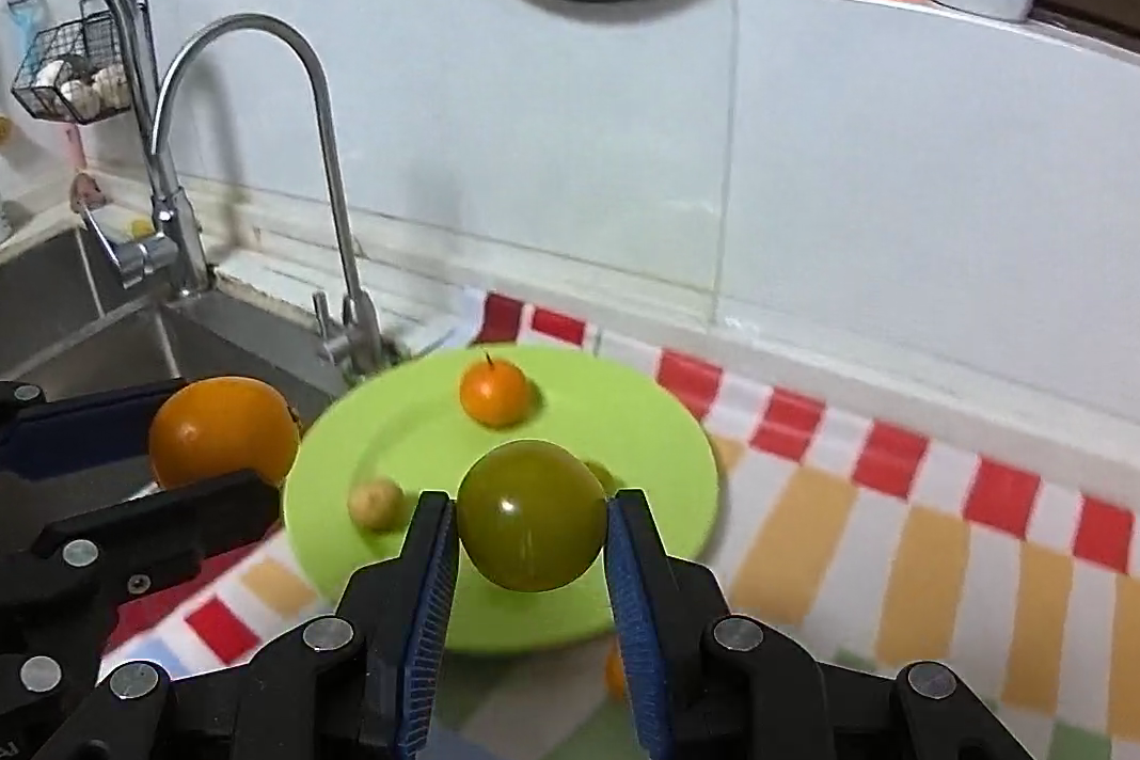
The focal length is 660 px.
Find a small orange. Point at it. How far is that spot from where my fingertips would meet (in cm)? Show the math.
Where the fingertips would meet: pixel (536, 515), depth ≈ 12.9 cm
Small orange: pixel (491, 393), depth ≈ 36.2 cm
Ahead = object depth - fingertip depth = 36.2 - 12.9 = 23.3 cm
Right of the fingertips ≈ -2.3 cm
Down from the fingertips ≈ -0.4 cm
Distance = √(ahead² + right² + down²) = √(23.3² + (-2.3)² + (-0.4)²) = 23.4 cm
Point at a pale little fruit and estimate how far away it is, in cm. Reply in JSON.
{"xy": [374, 503], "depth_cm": 29.3}
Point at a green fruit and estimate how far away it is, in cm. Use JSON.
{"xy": [528, 526], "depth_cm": 11.2}
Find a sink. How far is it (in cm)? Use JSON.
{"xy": [114, 337], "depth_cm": 56.1}
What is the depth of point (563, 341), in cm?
43.6
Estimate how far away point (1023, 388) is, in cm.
29.2
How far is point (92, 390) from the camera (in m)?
0.548
